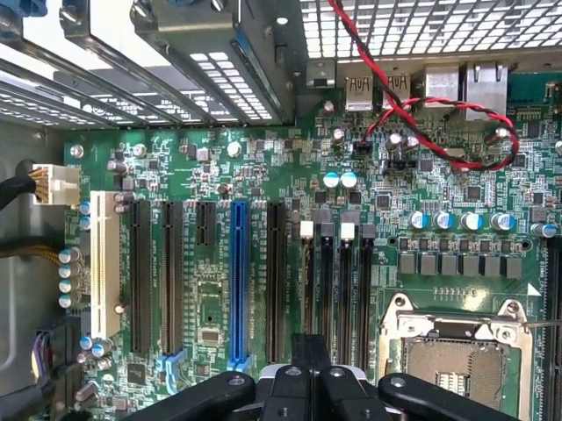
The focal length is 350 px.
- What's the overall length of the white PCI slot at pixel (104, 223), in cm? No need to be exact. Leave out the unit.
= 8
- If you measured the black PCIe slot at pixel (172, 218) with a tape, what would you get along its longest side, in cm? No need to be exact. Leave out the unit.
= 9
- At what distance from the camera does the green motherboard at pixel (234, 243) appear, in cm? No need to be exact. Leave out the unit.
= 19
